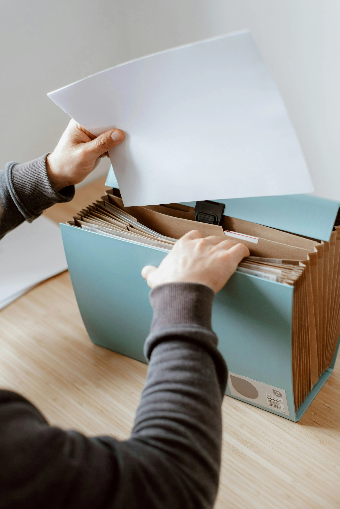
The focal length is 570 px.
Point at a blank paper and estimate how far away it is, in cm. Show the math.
Location: (193, 125)
Opposite edges: (48, 94), (299, 145)
Span in the image = √((299 - 48)² + (145 - 94)²) = 256 px
Physical span ≈ 27.0 cm
Distance = focal length · physical span / span in the image = 570 · 27.0 / 256 = 60.1 cm
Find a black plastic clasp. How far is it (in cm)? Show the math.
Location: (209, 212)
Opposite edges: (194, 211), (222, 212)
Span in the image = √((222 - 194)² + (212 - 211)²) = 28 px
Physical span ≈ 3.5 cm
Distance = focal length · physical span / span in the image = 570 · 3.5 / 28 = 71.2 cm
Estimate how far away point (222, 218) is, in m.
0.694
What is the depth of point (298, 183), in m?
0.579
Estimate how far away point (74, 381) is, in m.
0.753
